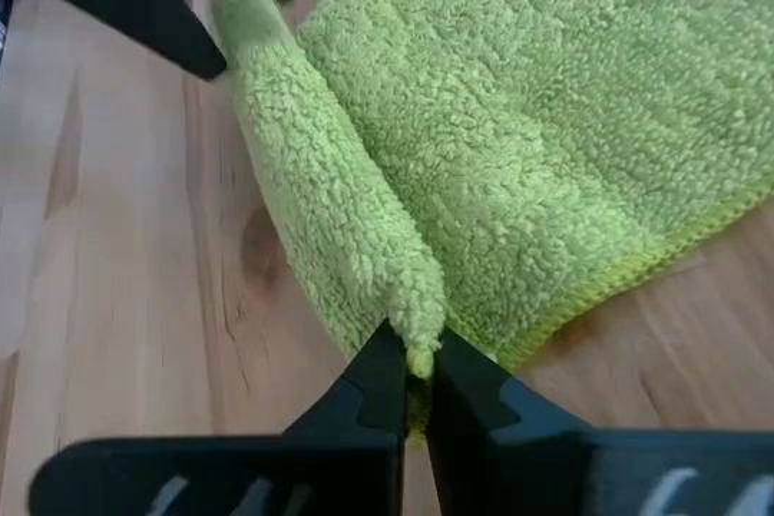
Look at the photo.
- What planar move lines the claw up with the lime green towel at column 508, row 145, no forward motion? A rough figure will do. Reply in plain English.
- The offset is 0.02 m to the right and 0.04 m up.
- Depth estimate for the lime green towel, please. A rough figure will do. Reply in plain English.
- Maybe 0.12 m.
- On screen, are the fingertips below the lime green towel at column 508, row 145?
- Yes.
